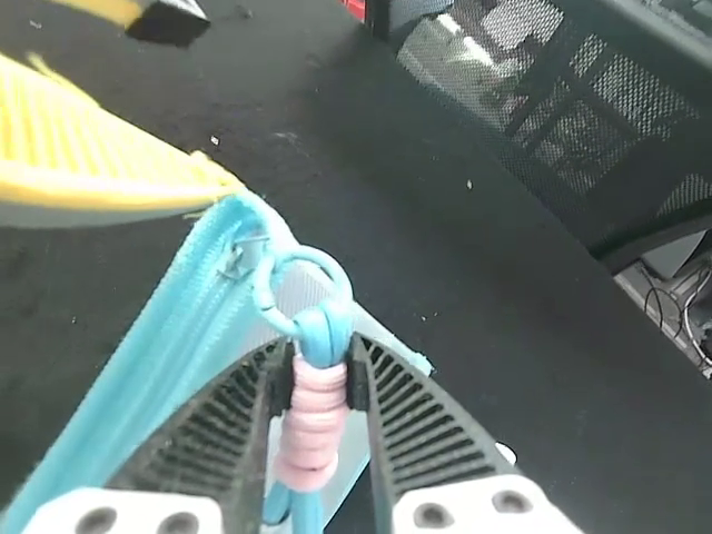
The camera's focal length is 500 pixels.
1. Is the point at (512, 287) further back in the scene than the point at (17, 432)? Answer yes or no.
yes
2. Find the depth of the point at (353, 139).
approx. 18.0 inches
3. What's the z-distance of the point at (415, 508) from the camera?
approx. 3.0 inches
